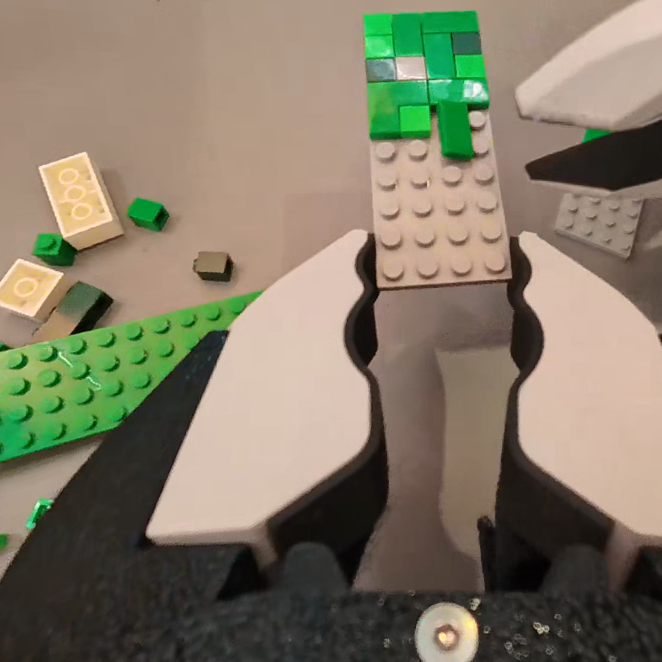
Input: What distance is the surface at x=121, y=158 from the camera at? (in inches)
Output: 8.7
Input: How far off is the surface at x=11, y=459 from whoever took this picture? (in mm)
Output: 178
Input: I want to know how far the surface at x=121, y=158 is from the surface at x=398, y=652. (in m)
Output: 0.213
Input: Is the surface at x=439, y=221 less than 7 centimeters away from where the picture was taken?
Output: nope
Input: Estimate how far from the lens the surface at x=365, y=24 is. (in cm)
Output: 13.5
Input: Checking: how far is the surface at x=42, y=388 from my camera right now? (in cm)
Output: 18.3
